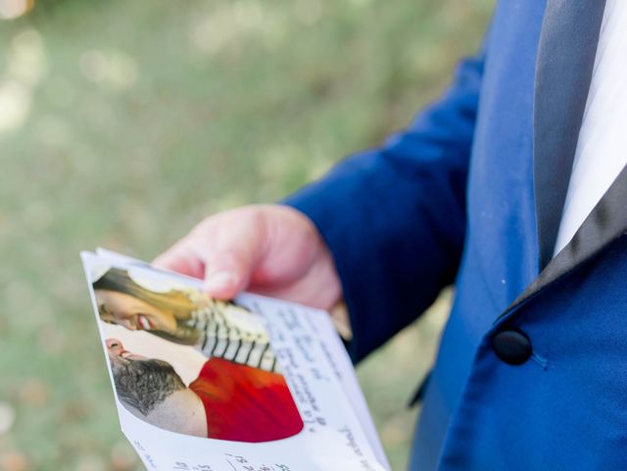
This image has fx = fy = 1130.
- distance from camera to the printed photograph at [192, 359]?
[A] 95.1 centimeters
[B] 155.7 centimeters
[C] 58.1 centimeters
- [C]
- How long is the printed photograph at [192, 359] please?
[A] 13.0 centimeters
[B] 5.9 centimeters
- [A]
